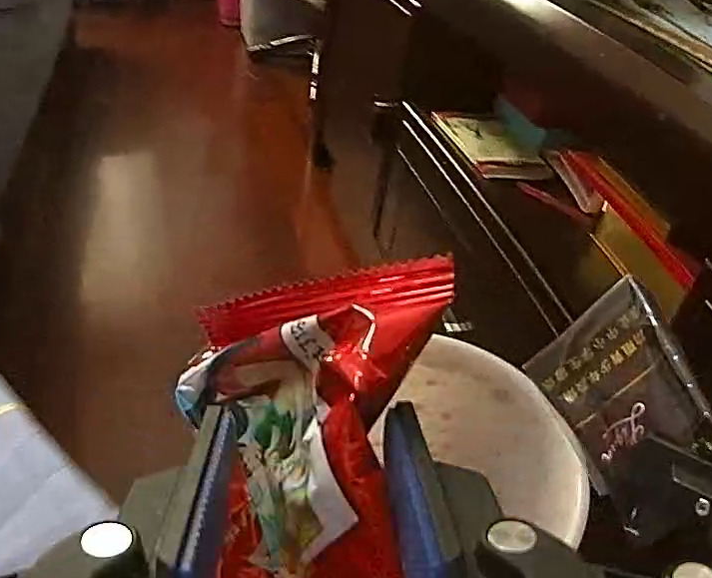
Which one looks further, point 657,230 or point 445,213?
point 445,213

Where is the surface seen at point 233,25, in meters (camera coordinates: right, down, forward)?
(-0.479, -1.048, 2.247)

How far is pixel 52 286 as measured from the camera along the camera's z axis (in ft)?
3.328

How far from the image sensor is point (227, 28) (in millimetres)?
2223

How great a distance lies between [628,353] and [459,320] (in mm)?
623

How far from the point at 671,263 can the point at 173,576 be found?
1.840ft

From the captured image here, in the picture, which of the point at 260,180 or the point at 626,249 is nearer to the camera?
the point at 626,249

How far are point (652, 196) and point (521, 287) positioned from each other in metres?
0.228

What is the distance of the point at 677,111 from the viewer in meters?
0.413

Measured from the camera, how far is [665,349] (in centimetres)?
19.6

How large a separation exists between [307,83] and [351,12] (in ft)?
2.579

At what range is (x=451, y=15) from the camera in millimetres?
753

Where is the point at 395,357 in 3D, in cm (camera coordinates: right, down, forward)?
(0.8, 1.3, 11.7)

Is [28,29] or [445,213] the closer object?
[445,213]

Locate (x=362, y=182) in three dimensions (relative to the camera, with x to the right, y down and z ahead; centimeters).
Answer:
(1.4, -20.5, 117.0)

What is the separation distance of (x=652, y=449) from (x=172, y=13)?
257.8cm

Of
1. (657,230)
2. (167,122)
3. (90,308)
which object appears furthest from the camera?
(167,122)

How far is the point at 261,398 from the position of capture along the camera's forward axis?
0.405 ft

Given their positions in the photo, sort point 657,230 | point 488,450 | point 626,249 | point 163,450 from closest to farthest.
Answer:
point 488,450 < point 657,230 < point 626,249 < point 163,450

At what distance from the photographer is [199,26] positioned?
2.215m

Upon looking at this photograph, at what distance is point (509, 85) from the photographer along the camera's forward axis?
901mm

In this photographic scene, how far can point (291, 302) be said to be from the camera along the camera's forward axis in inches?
4.98

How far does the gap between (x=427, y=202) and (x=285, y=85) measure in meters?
1.147
